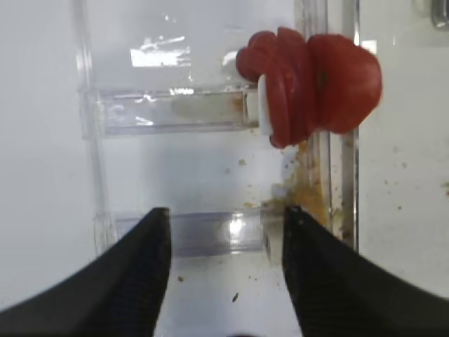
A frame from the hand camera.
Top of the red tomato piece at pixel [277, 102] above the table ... 6 cm
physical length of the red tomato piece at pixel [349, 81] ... 5 cm
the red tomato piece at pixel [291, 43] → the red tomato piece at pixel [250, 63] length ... 3 cm
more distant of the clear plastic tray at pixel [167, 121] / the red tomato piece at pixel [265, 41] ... The clear plastic tray
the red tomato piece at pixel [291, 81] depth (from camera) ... 21 cm
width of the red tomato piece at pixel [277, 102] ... 1 cm
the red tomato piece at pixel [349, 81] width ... 4 cm
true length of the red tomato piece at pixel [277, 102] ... 6 cm
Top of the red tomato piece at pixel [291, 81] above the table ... 6 cm
